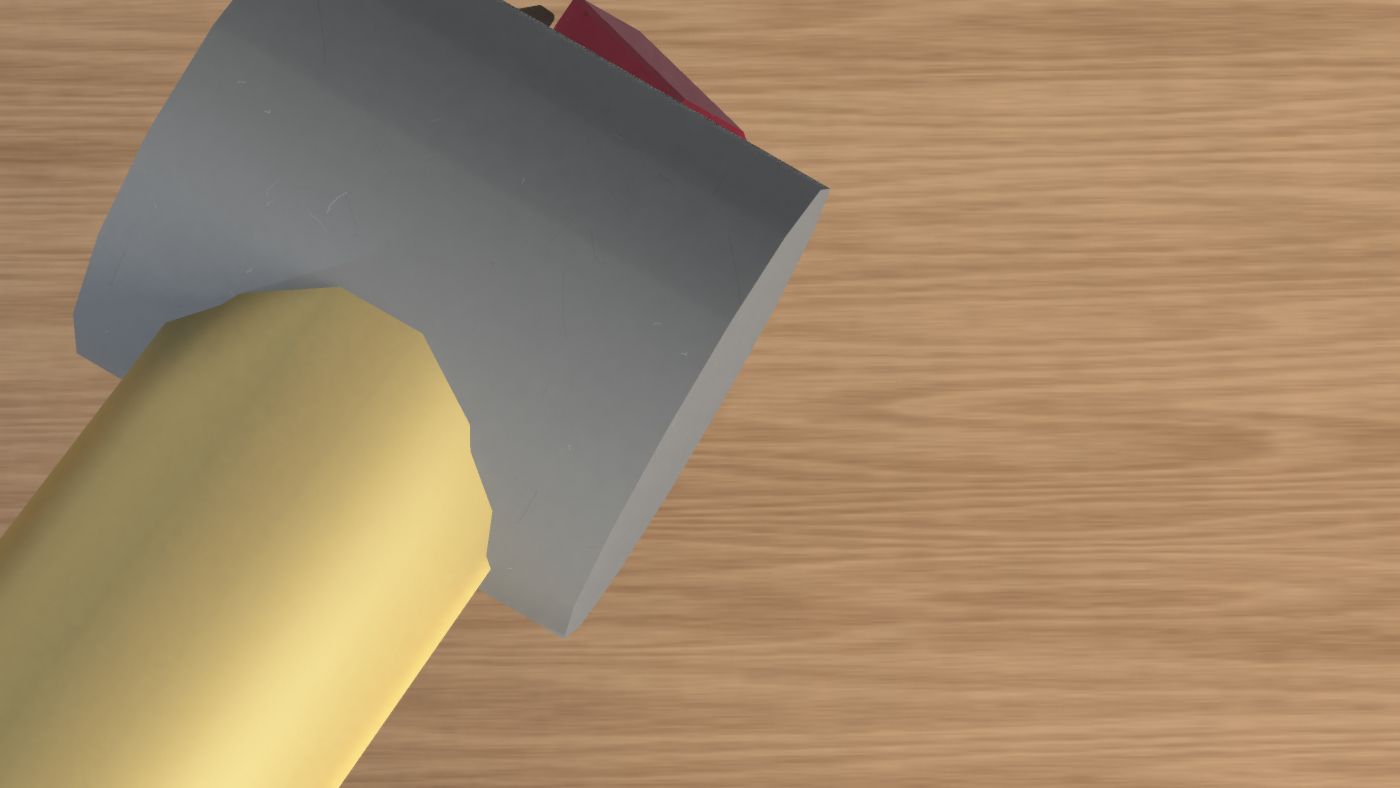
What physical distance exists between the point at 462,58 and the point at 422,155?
20 mm

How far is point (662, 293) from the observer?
63.2 centimetres

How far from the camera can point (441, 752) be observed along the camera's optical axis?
1.98 metres

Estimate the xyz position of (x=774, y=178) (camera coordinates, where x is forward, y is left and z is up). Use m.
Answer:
(0.654, -0.012, 0.035)

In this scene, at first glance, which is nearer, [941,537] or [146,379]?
[146,379]

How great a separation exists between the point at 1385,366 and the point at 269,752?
1448 mm

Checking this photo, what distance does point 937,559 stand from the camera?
1.99 metres

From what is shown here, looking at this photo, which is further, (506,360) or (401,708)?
(401,708)

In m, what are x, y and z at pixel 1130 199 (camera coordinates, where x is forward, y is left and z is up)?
(2.015, -0.212, 0.096)

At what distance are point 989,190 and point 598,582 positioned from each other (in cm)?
136.1

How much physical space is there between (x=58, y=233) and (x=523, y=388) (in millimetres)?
1409

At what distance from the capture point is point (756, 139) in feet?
6.62

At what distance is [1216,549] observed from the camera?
199.1cm

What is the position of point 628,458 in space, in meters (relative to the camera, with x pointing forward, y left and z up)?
(0.631, 0.011, -0.010)

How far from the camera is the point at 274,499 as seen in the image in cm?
61.9

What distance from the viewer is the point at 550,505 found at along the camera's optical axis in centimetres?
63.7

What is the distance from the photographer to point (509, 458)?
0.64m

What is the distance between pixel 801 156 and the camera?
201.7 centimetres

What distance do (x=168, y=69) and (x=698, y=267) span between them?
141.8 centimetres

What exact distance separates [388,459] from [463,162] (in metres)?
0.05
